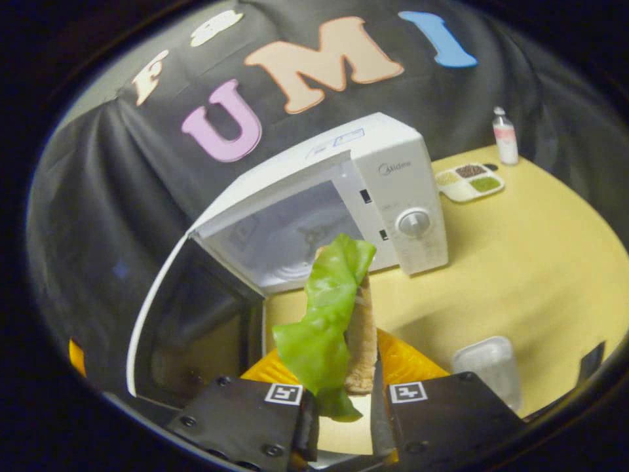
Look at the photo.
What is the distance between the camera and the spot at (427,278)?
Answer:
About 310 mm.
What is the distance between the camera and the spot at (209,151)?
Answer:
About 610 mm.
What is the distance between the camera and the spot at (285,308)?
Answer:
About 423 mm.
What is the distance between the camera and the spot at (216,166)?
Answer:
About 648 mm.
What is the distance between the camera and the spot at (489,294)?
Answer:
About 224 mm.
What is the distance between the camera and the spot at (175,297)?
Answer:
About 235 mm.
